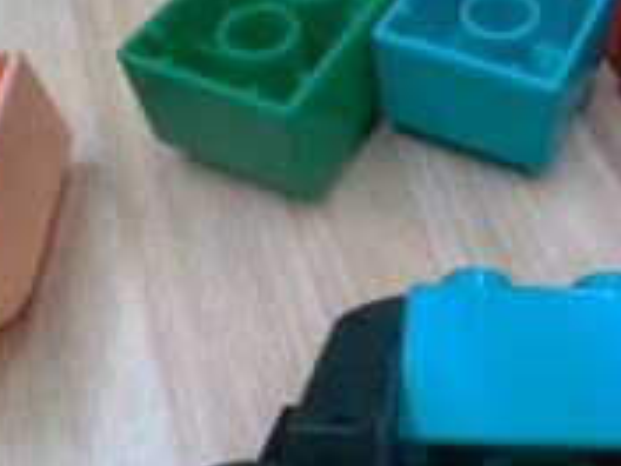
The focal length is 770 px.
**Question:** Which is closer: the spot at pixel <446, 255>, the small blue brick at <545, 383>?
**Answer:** The small blue brick at <545, 383>

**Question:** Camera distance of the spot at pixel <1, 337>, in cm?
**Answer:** 13.0 cm

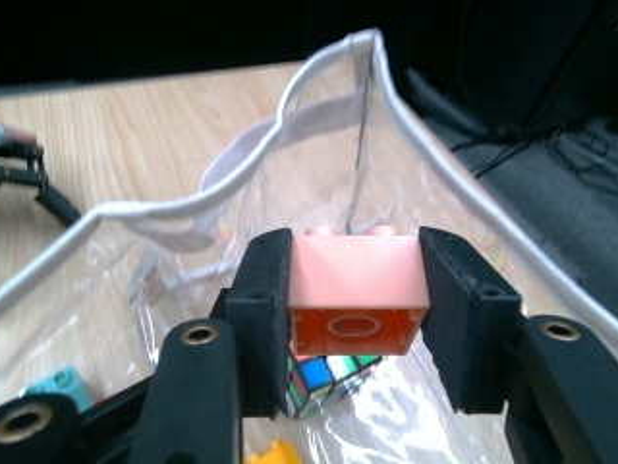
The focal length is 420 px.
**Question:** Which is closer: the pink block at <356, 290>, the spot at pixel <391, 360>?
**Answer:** The pink block at <356, 290>

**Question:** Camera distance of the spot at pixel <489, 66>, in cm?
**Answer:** 137.8 cm

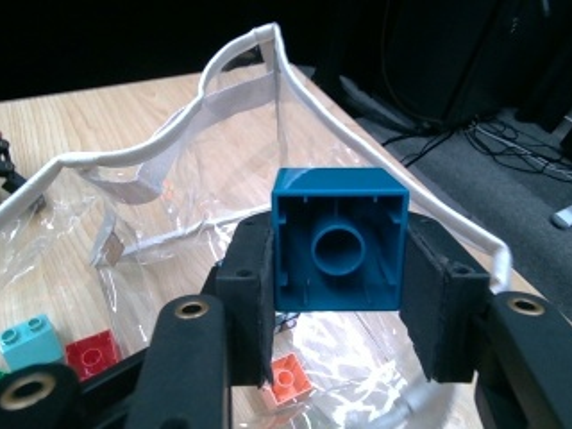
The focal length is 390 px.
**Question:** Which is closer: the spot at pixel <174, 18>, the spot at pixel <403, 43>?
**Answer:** The spot at pixel <174, 18>

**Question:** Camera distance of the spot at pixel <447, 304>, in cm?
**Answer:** 6.9 cm

